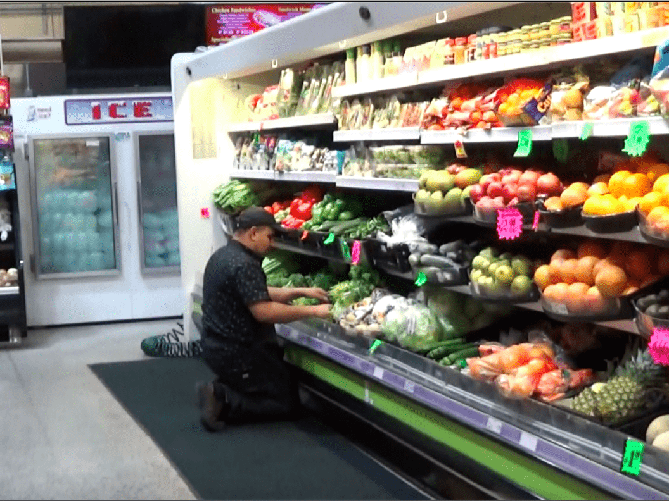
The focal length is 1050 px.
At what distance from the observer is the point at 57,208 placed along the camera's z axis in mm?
10518

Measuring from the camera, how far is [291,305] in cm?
614

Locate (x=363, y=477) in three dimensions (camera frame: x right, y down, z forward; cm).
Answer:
(15, 115, 532)

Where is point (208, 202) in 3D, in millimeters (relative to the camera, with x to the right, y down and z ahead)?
(-1057, -400, 8750)

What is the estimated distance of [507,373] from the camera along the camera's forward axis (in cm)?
442

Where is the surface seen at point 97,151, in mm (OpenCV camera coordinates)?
(-2398, -1005, 10563)

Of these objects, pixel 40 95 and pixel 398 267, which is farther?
pixel 40 95

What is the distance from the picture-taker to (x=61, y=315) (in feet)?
34.4

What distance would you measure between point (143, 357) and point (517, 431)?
5.38 m

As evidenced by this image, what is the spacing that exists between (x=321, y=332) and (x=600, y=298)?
8.12 feet

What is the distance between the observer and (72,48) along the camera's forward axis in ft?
35.8

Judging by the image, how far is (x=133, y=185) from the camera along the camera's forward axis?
10.6 m

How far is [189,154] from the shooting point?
28.3ft

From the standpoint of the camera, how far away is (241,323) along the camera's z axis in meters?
6.36

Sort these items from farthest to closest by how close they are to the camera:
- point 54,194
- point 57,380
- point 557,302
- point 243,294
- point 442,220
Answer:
point 54,194 > point 57,380 > point 243,294 > point 442,220 > point 557,302

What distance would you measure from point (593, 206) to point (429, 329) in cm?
156

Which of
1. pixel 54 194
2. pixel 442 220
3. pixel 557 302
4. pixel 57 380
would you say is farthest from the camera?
pixel 54 194

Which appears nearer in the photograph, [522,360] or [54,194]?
[522,360]

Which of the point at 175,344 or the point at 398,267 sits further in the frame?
the point at 175,344

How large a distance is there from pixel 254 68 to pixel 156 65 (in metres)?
3.95

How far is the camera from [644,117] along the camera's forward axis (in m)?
3.54

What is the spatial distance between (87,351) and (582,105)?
6.22 m

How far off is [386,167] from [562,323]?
1373 millimetres
